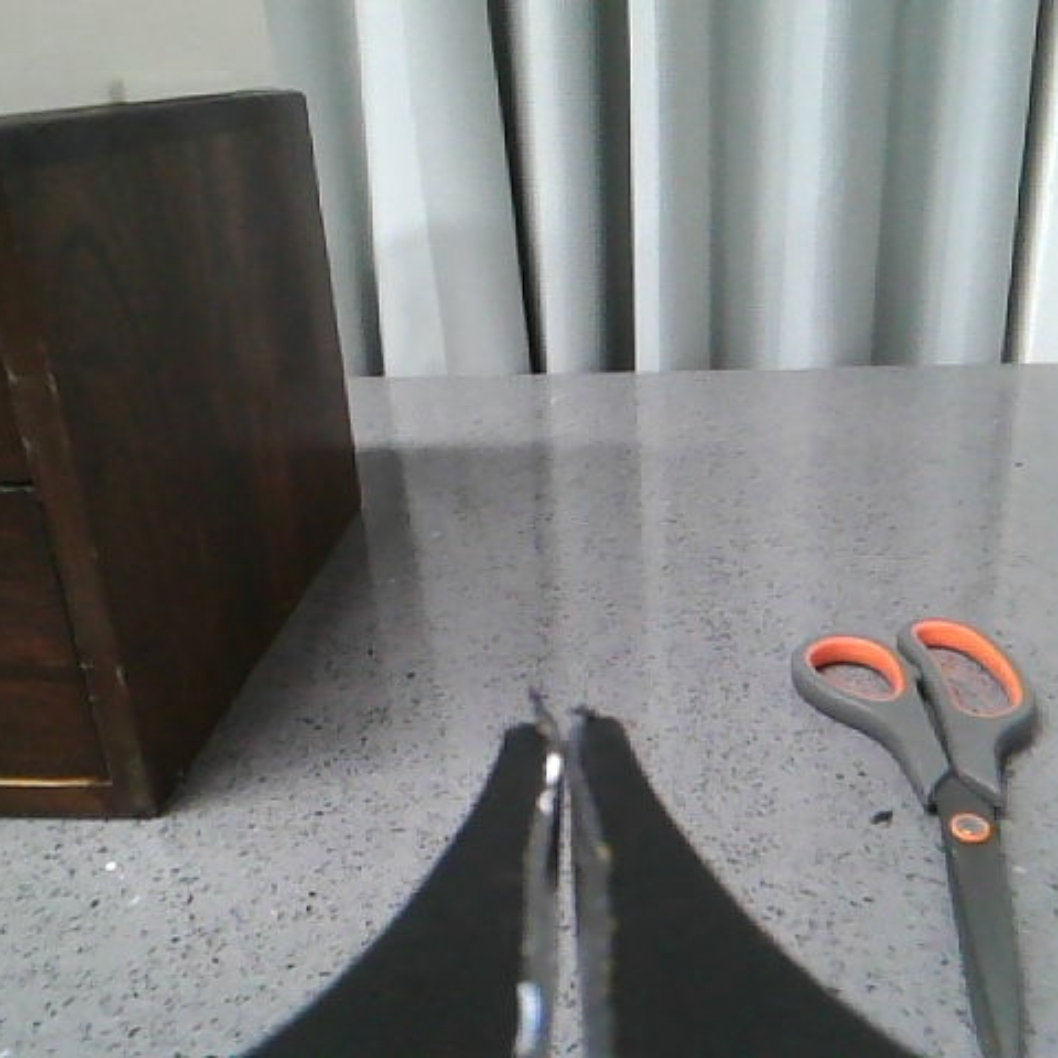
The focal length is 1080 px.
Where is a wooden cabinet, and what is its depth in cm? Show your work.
Pixel: (181, 419)
Endpoints: (103, 106), (103, 816)
Size in the image = 816 - 106 = 710 px
Real size: about 21.2 cm
Distance from the camera = focal length * real size / size in the image = 1080 * 21.2 / 710 = 32.2 cm
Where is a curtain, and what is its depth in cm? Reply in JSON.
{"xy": [730, 177], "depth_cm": 72.6}
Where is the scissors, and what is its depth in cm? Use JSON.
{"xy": [946, 796], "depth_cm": 31.9}
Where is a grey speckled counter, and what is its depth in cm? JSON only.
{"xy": [730, 530], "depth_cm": 51.6}
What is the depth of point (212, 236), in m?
0.381
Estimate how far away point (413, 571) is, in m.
0.489
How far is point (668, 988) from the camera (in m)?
0.068
